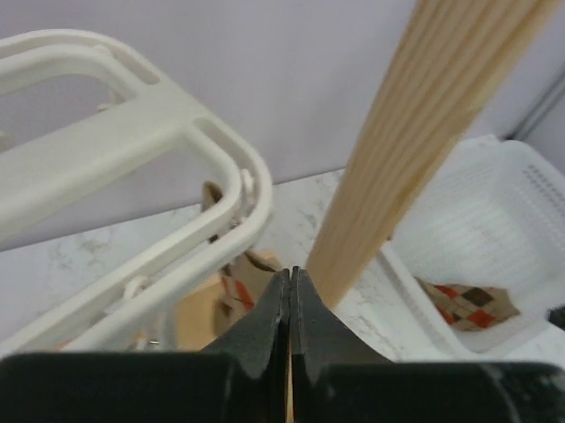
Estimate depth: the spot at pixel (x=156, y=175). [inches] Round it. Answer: 24 in
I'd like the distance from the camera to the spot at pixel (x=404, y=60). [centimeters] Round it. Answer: 19 cm
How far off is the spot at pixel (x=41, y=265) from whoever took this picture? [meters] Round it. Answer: 0.60 m
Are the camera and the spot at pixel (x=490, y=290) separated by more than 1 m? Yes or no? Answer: No
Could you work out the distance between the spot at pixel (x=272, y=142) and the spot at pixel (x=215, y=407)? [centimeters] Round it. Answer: 61 cm
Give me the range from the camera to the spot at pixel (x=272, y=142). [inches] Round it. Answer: 25 in
